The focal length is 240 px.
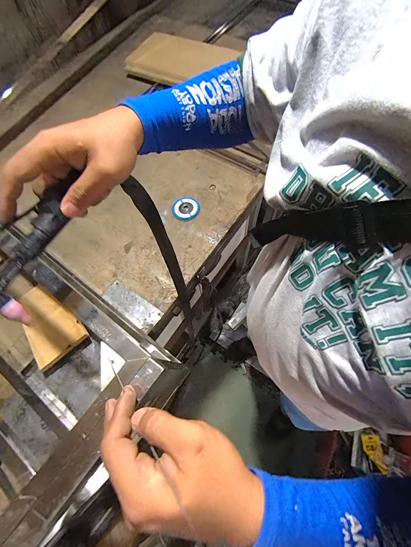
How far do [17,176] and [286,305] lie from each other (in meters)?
0.317

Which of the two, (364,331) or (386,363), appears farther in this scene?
(364,331)

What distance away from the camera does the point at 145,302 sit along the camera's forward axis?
0.701 metres

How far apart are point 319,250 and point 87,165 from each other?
0.247 metres

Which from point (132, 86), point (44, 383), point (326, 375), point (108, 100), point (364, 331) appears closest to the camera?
point (364, 331)

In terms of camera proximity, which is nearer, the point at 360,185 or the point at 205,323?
the point at 360,185

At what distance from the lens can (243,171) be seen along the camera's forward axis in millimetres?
864

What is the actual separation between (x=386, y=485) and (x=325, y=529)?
92 millimetres

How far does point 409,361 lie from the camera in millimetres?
176

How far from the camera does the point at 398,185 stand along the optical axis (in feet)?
0.557

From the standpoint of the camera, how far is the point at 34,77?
3.184 feet

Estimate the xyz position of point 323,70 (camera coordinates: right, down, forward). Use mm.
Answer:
(109, -188, 221)

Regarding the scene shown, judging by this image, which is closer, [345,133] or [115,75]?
[345,133]

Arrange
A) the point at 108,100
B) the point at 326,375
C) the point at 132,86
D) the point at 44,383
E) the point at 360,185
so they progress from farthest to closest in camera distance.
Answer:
1. the point at 108,100
2. the point at 132,86
3. the point at 44,383
4. the point at 326,375
5. the point at 360,185

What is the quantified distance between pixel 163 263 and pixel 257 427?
1037mm

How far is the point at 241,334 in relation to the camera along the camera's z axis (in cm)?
140.8

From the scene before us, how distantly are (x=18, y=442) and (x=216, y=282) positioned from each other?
0.785 metres

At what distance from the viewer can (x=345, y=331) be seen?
240mm

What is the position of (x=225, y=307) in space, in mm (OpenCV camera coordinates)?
(120, 203, 1431)

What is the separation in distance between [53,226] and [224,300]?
4.187 ft

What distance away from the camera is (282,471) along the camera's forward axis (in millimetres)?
1100

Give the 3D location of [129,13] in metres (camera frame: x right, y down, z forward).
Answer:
(-0.465, -1.587, 1.457)

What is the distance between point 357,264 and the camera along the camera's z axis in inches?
8.20
